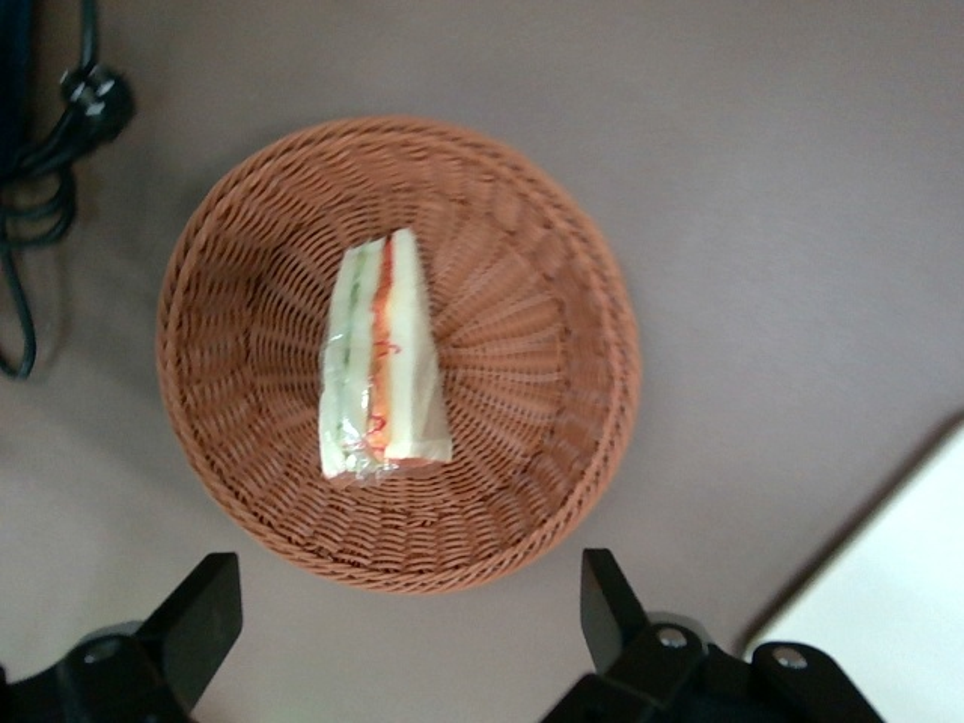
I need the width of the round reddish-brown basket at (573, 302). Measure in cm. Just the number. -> 29
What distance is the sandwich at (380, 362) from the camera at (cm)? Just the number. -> 30
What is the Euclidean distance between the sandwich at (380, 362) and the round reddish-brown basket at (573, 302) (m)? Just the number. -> 0.13
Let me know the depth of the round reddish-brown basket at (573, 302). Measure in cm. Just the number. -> 36
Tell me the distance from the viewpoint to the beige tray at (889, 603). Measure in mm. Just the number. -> 408
